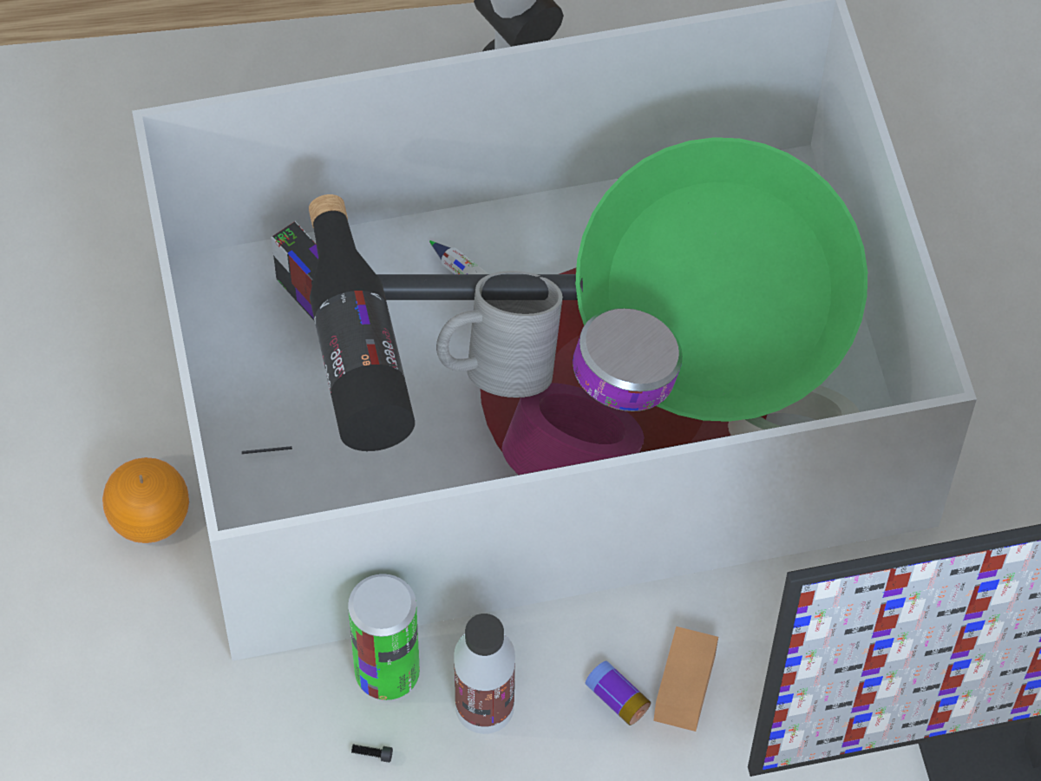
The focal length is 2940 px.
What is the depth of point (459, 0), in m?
3.51
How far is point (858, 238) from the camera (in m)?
2.42
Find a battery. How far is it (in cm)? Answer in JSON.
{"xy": [618, 692], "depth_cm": 236.3}
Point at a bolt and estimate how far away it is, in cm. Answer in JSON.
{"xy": [374, 751], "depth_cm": 235.3}
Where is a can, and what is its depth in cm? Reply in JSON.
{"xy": [384, 636], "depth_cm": 227.2}
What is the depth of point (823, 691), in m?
2.08
